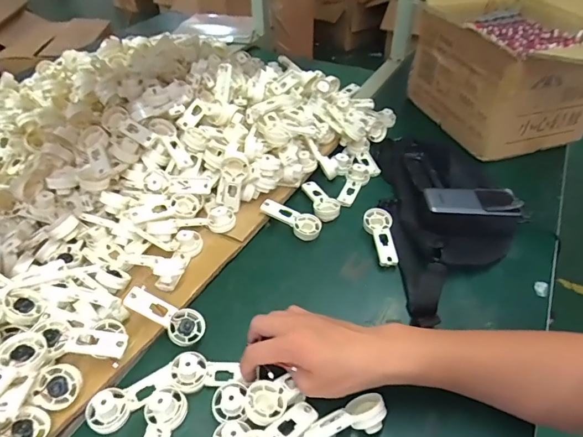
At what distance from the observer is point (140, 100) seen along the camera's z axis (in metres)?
0.62

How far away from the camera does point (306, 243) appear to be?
59.4 centimetres

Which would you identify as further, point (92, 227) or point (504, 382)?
point (92, 227)

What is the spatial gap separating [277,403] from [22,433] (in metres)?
0.23

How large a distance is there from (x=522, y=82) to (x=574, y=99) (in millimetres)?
123

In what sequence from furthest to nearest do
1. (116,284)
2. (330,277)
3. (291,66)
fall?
(291,66) → (330,277) → (116,284)

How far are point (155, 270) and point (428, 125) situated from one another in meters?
0.64

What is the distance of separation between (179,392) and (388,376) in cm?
21.1

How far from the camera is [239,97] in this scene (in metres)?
0.69

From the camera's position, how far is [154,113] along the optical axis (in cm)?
61.3

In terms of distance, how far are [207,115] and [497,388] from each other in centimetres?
51.3

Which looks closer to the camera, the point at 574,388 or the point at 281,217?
the point at 574,388

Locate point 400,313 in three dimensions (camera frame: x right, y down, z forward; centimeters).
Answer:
(13.7, 11.9, 51.4)

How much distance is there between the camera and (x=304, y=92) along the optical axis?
32.53 inches

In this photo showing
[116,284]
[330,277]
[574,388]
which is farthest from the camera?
[330,277]

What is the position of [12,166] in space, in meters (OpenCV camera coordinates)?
(-0.454, -0.084, 0.665)

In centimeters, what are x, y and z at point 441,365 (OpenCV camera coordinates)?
(14.1, 13.9, 38.5)

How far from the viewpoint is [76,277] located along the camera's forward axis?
1.651ft

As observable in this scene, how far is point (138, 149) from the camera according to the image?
0.60 metres

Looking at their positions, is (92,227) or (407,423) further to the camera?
(92,227)

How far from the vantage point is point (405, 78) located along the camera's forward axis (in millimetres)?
917

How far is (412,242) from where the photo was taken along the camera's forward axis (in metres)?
0.58

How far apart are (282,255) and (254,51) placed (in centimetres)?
85.6
